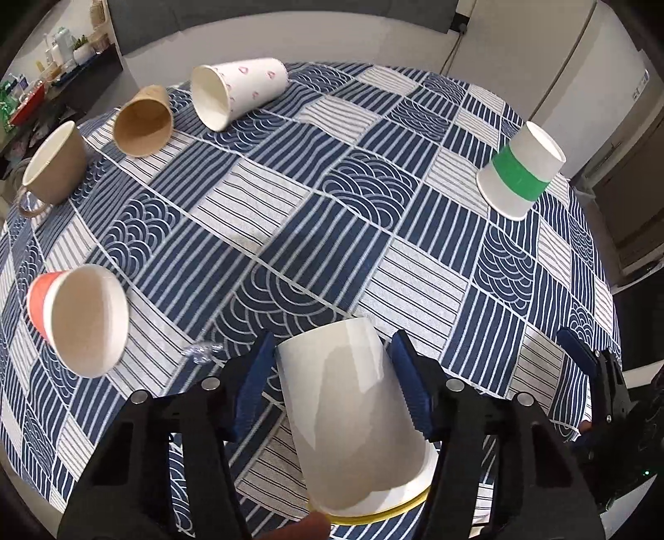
The white cup @ (352, 419) or the surface at (198, 204), farther from camera? surface at (198, 204)
Find the depth of the table @ (290, 232). Answer in cm. No need to be exact. Leave out the unit. 19
Distance from camera: which is greater, the green-banded cup @ (518, 170) or the surface at (459, 152)? surface at (459, 152)
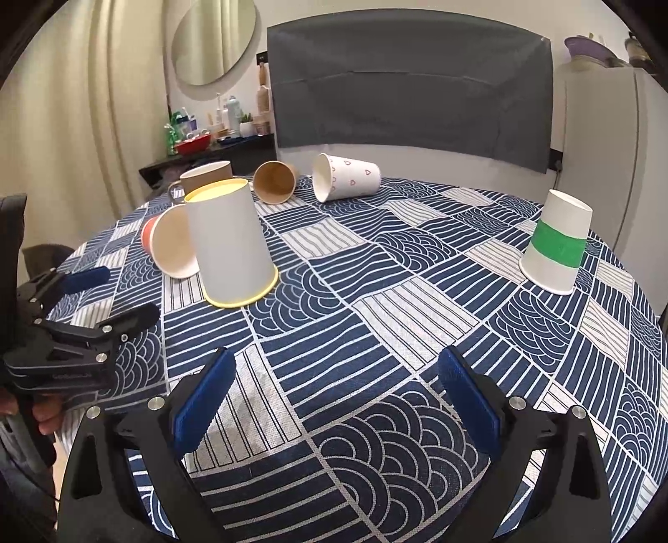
The orange-banded cup @ (167, 242) or the surface at (485, 411), farther from camera? orange-banded cup @ (167, 242)
Find the depth of the surface at (449, 461). Answer in cm. No need to be exact. Leave out the unit. 10
Distance from camera: which is greater, the surface at (245, 328) or the surface at (294, 232)? surface at (294, 232)
